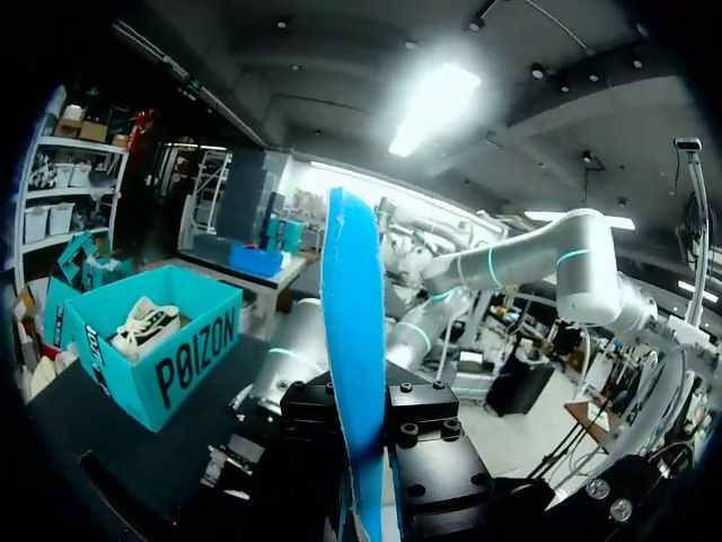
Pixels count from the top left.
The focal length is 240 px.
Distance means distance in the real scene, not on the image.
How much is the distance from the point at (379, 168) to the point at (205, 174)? 11.0ft.
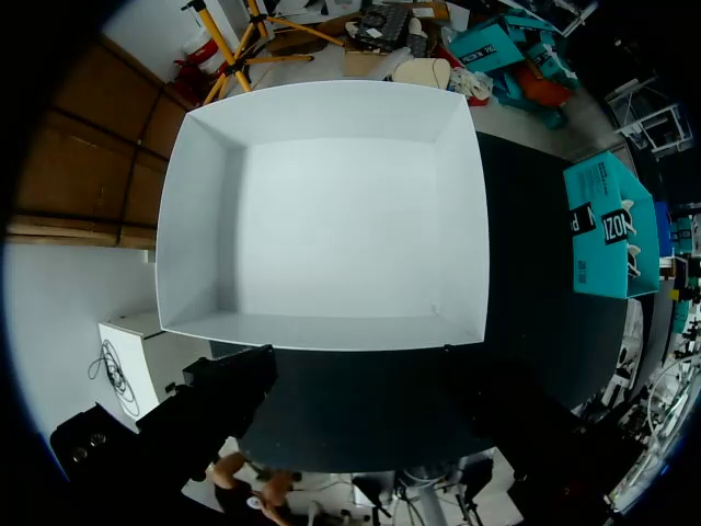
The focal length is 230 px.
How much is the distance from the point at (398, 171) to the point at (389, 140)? 0.2ft.
